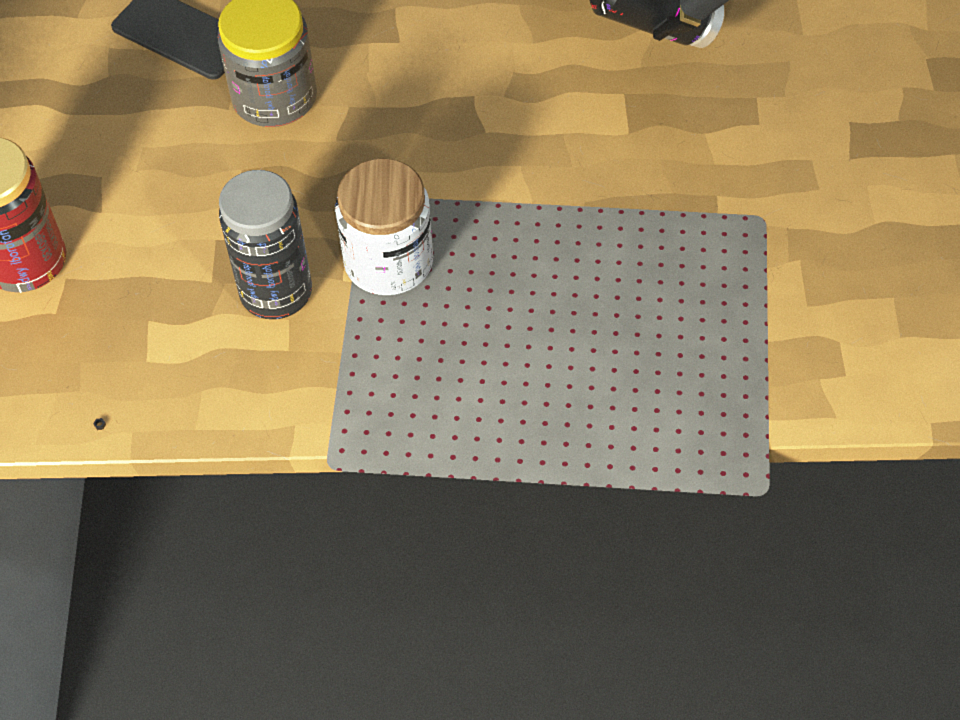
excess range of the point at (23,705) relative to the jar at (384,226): 2.2 ft
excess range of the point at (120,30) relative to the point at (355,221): 0.9 ft
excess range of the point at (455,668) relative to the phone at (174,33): 1.9 ft
